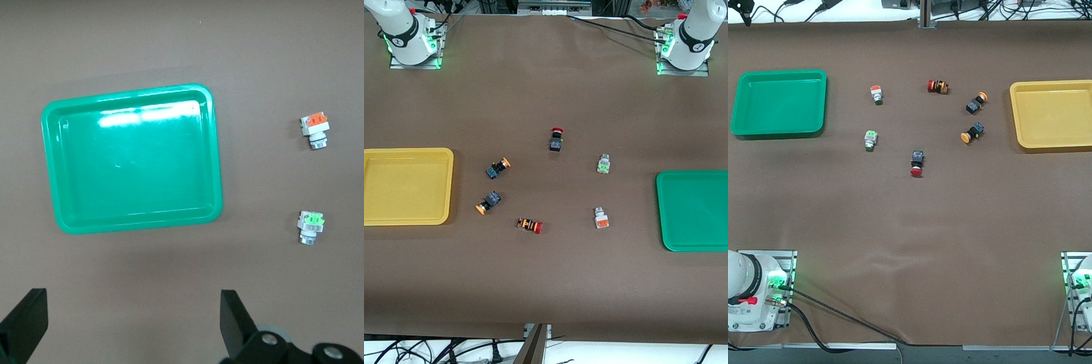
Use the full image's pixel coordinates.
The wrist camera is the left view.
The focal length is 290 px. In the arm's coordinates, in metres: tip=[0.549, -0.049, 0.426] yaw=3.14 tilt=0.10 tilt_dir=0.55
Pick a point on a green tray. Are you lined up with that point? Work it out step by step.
Green tray: pixel (135, 160)
Going straight down, the gripper lands at: (166, 185)
Error right in the image ~ -0.061 m
Error up in the image ~ 0.053 m
Image right, in the arm's axes = (cos(yaw), sin(yaw)) = (cos(3.14), sin(3.14)) = (-1.000, 0.002)
Image up, in the arm's axes = (-sin(yaw), cos(yaw)) = (-0.002, -1.000)
Move = error right * image right + error up * image up = -0.061 * (-1.000, 0.002) + 0.053 * (-0.002, -1.000) = (0.061, -0.053) m
Goal = tip + move = (0.549, -0.049) + (0.061, -0.053) = (0.610, -0.102) m
Distance to move = sqrt(0.061**2 + (-0.053)**2) = 0.081 m
Lined up (within 0.02 m)? 0.081 >= 0.02, so no
